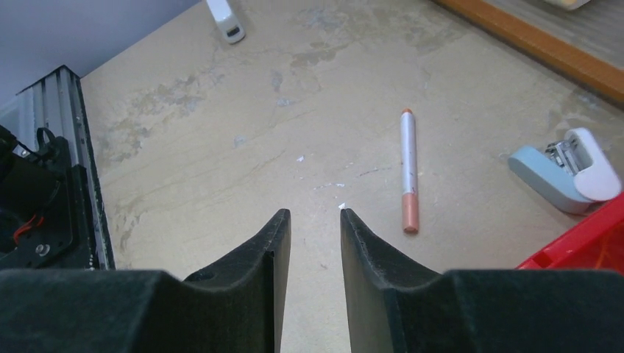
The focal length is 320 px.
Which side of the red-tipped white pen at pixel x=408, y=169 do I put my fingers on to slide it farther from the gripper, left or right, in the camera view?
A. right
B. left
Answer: B. left
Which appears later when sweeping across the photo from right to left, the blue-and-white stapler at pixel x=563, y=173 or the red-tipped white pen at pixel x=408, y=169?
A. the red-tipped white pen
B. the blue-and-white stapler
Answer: A. the red-tipped white pen
